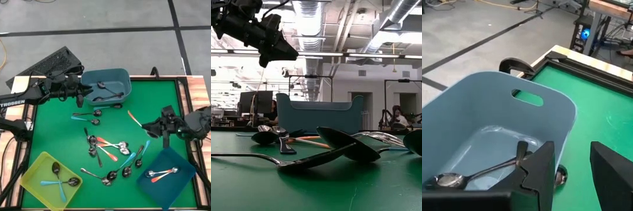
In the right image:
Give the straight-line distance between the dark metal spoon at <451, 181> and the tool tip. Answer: Roughly 24.8 centimeters.
